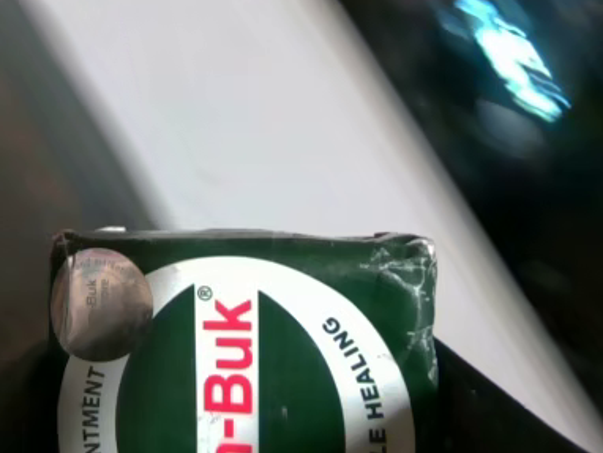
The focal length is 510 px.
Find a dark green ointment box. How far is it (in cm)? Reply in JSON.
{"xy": [275, 378], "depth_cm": 7.6}
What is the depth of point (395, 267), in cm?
7.5
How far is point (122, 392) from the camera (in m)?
0.078
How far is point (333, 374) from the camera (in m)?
0.075
